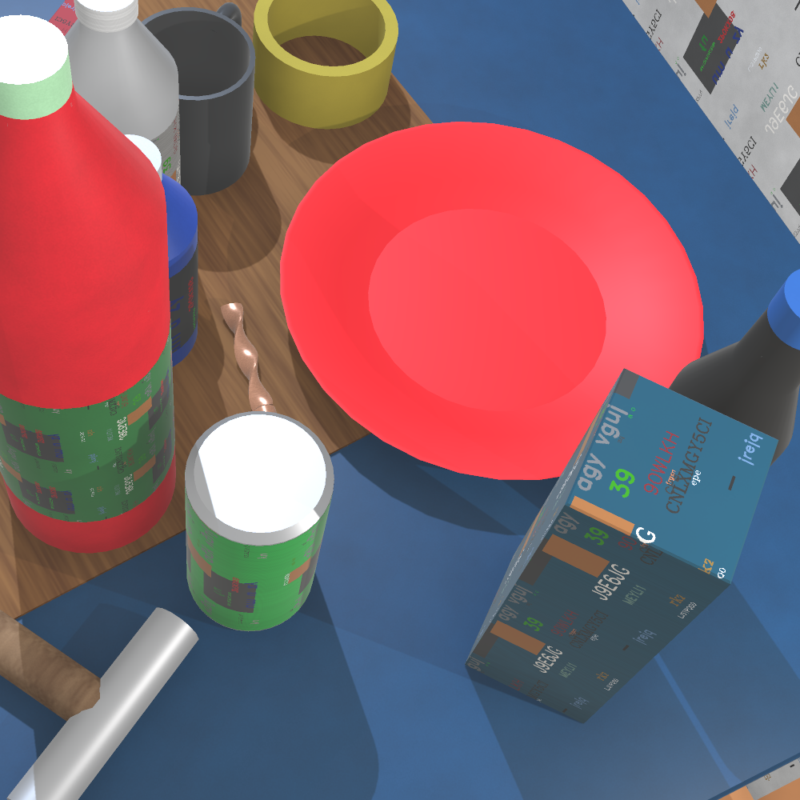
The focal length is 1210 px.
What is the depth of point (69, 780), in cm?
55.1
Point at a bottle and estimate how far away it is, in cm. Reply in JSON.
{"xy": [79, 309], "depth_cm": 43.8}
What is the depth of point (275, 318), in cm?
71.6
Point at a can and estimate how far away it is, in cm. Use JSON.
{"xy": [255, 518], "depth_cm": 52.2}
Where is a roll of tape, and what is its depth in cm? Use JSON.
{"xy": [318, 85], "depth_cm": 75.9}
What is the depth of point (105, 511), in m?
0.589
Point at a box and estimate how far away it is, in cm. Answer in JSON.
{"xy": [624, 547], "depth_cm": 46.4}
